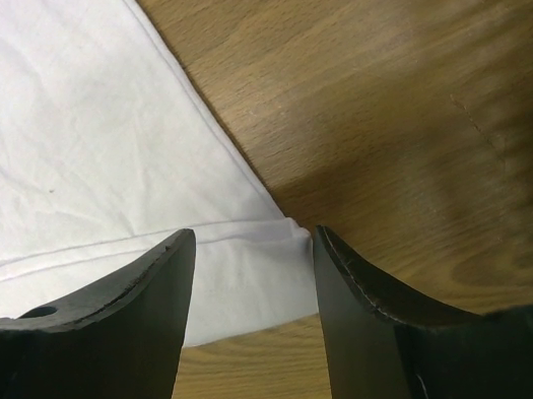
How far across, left or right, is the white cloth seen at x=83, y=149 from the jaws? (Unit: cm) Round it.

Left by 8 cm.

tcp to the white cloth seen at x=83, y=149 along the approach axis, how far
(Unit: cm) Round it.

6 cm.

